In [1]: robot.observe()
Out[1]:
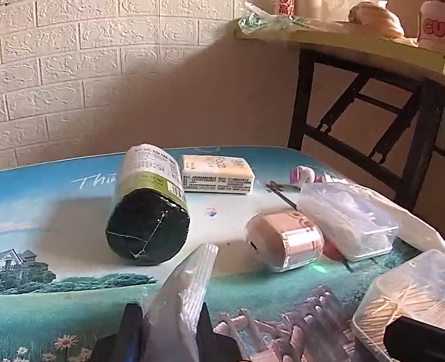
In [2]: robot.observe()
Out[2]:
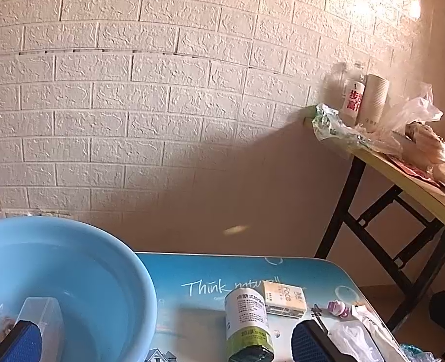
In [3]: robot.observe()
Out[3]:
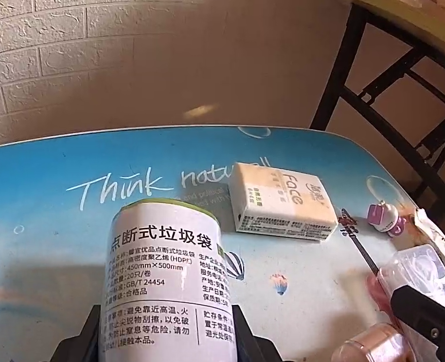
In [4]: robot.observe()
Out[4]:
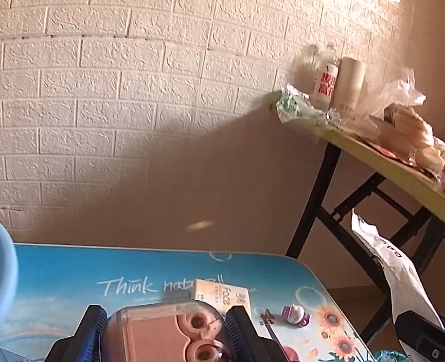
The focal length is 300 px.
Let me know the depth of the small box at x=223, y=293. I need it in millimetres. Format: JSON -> {"estimate_mm": 307}
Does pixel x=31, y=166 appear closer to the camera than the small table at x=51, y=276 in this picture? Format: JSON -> {"estimate": false}
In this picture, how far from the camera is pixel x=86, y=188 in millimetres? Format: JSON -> {"estimate_mm": 744}
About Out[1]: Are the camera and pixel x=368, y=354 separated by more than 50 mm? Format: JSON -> {"estimate": true}
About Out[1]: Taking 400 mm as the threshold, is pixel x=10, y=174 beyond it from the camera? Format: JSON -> {"estimate": false}
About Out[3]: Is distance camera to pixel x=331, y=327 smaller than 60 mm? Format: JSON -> {"estimate": false}
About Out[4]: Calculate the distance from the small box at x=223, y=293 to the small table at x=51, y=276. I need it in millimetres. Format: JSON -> {"estimate_mm": 198}
